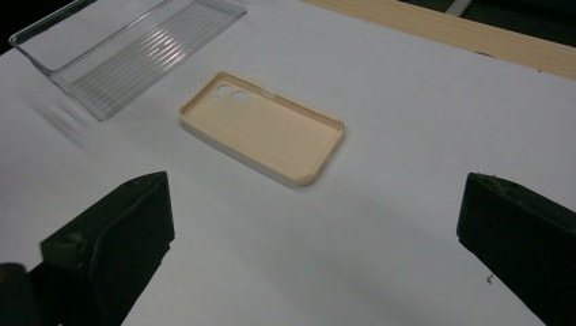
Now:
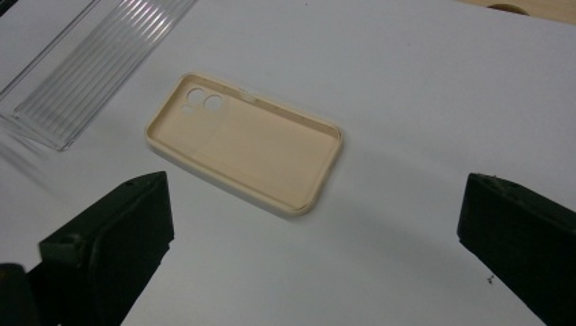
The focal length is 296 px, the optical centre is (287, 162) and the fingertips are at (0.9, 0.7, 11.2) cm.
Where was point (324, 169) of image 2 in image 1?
[327, 152]
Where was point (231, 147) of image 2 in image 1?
[250, 130]
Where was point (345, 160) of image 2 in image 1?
[346, 147]
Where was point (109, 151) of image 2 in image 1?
[144, 125]
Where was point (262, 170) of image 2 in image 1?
[274, 149]
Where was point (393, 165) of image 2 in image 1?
[386, 154]
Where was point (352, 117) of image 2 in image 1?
[354, 116]
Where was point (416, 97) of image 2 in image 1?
[408, 107]
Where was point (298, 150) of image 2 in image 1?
[306, 136]
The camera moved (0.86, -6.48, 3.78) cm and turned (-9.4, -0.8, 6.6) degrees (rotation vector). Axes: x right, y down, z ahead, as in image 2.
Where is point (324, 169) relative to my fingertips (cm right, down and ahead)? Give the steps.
Same point in image 1: (327, 152)
Lens distortion: small
With the camera's turn undone = (327, 152) rotated by (9.4, 0.8, -6.6) degrees = (328, 98)
Disparity in y = 98 - 169 = -71 px
Pixels from centre = 98 - 162 = -64 px
Depth = (focal length * move down - pixels from centre * move ahead) / disparity = (296 * (-6.48) - (-64) * 3.78) / (-71) = (-1918.08 - (-241.92)) / (-71) = -1676.16 / (-71) = 23.6 cm
Right of the camera = (x - centre x) * depth / focal length = (324 - 287) * 23.6 / 296 = 3.0 cm
Down from the camera = (y - centre y) * depth / focal length = (169 - 162) * 23.6 / 296 = 0.6 cm
Offset = (right, down, depth) - fingertips = (3.0, 0.6, 23.6) - (0.9, 0.7, 11.2) = (2.1, -0.1, 12.4) cm
Between the fingers? no
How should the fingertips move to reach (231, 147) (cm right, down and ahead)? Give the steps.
Same point in image 1: (250, 130)
Lens distortion: small
With the camera's turn undone = (250, 130) rotated by (9.4, 0.8, -6.6) degrees = (247, 84)
Disparity in y = 84 - 147 = -63 px
Pixels from centre = 84 - 162 = -78 px
Depth = (focal length * move down - pixels from centre * move ahead) / disparity = (296 * (-6.48) - (-78) * 3.78) / (-63) = (-1918.08 - (-294.84)) / (-63) = -1623.24 / (-63) = 25.8 cm
Right of the camera = (x - centre x) * depth / focal length = (231 - 287) * 25.8 / 296 = -4.9 cm
Down from the camera = (y - centre y) * depth / focal length = (147 - 162) * 25.8 / 296 = -1.3 cm
Offset = (right, down, depth) - fingertips = (-4.9, -1.3, 25.8) - (0.9, 0.7, 11.2) = (-5.8, -2.0, 14.6) cm
Between the fingers? no
